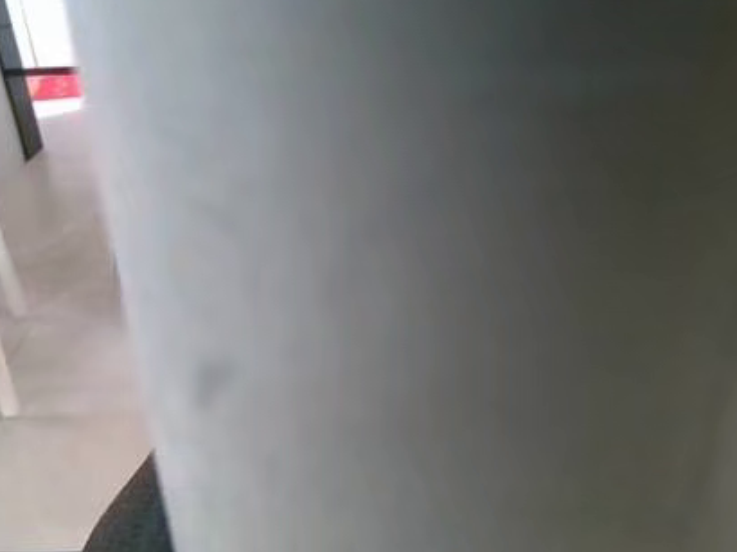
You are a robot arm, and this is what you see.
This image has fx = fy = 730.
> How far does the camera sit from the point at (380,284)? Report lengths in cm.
~5.0 centimetres
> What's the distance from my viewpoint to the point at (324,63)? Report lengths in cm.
~4.5 centimetres
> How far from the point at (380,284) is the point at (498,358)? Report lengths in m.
~0.010 metres
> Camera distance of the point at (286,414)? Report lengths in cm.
~5.5 centimetres
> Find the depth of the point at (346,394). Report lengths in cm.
~5.3 centimetres
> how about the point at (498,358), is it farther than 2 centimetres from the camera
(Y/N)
Y
